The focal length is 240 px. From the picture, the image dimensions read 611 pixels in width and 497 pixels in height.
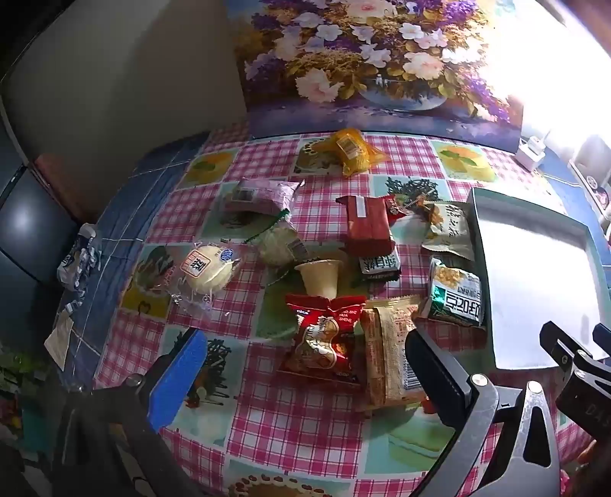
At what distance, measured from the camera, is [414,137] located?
1.191 ft

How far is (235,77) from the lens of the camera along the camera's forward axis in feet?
1.35

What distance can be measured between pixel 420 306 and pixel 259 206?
0.23m

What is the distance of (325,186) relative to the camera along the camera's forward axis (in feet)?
1.06

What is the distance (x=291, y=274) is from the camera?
0.26 m

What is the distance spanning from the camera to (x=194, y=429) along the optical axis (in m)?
0.18

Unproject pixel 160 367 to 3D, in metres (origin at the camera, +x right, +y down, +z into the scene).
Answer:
(-0.054, 0.039, 0.070)

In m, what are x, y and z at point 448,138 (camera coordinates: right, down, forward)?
(0.283, -0.245, 0.349)

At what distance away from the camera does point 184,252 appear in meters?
0.31

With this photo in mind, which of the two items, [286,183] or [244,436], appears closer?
[244,436]

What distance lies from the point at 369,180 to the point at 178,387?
12.88 inches

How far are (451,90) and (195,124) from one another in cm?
62.8

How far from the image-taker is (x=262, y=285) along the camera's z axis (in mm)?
259

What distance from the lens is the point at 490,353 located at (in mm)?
151

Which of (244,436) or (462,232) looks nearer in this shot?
(244,436)

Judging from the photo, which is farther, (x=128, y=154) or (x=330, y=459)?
(x=128, y=154)

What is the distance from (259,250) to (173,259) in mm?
151
